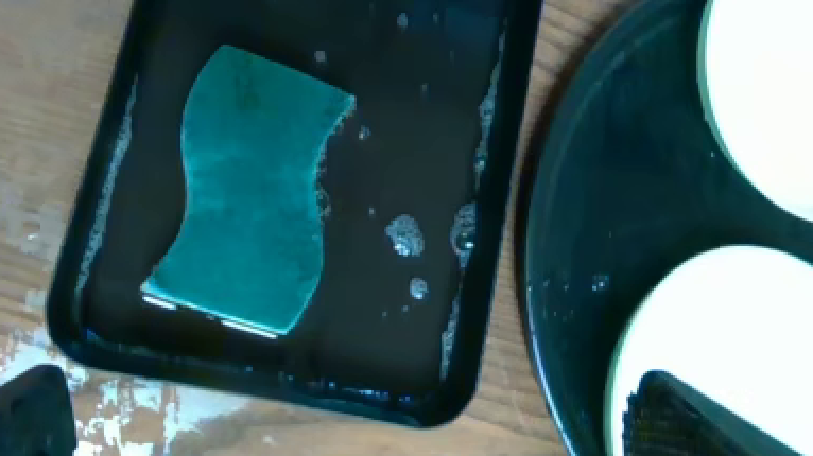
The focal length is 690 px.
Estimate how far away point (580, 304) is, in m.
0.358
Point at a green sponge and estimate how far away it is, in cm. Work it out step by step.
Position in the image: (240, 268)
Edge pixels: (223, 318), (282, 66)
Apparent size = √((282 - 223)² + (318 - 66)²) = 259 px
Real size ≈ 11.8 cm
Distance = focal length × real size / apparent size = 690 × 11.8 / 259 = 31.4 cm
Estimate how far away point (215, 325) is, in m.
0.320
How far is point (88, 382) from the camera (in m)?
0.308
